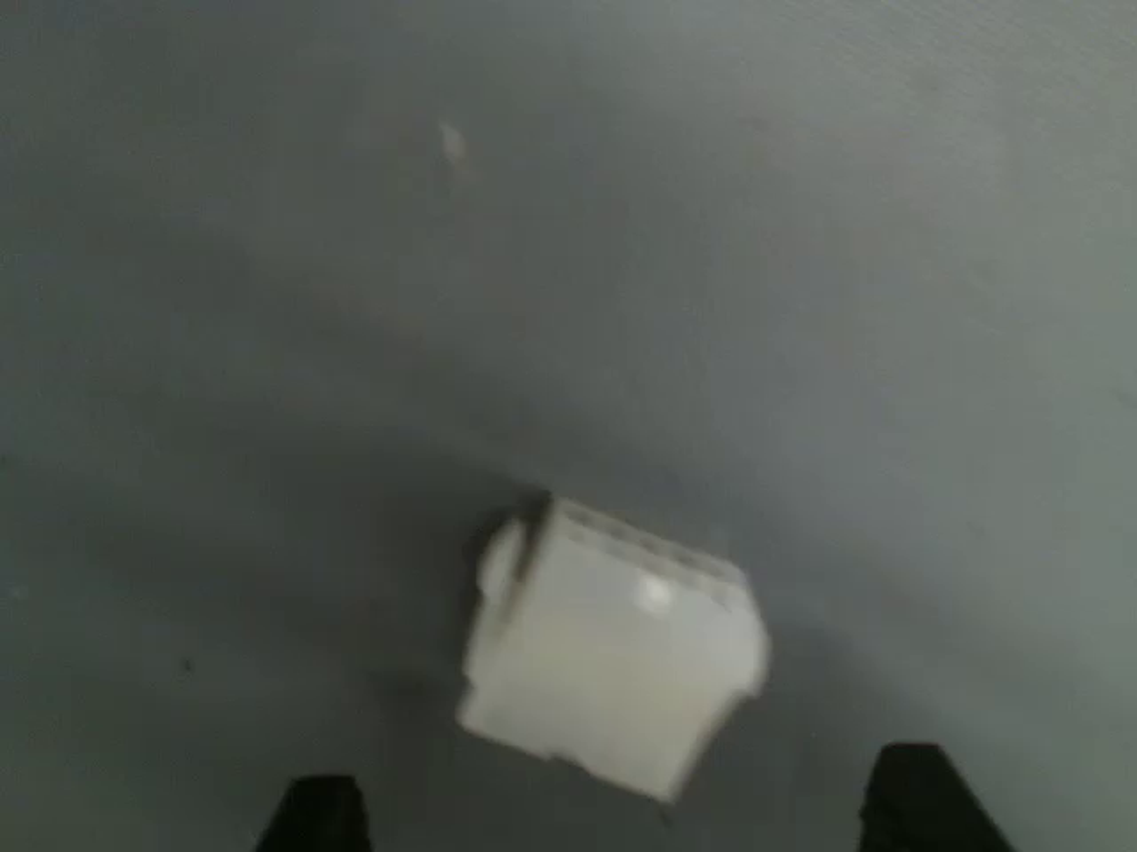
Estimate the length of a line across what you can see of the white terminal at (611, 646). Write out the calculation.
True span ≈ 2.7 cm
Opposite edges: (570, 762), (652, 535)
Span in the image = sqrt((652 - 570)^2 + (762 - 535)^2) = 241 px
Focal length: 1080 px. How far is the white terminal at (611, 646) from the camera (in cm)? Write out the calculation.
Distance = focal length * true span / span in the image = 1080 * 2.7 / 241 = 12.1 cm
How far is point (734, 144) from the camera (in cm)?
10.4
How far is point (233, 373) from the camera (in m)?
0.113
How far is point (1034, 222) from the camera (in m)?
0.108
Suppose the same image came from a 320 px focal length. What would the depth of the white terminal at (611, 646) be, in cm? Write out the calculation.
Distance = focal length * true span / span in the image = 320 * 2.7 / 241 = 3.6 cm
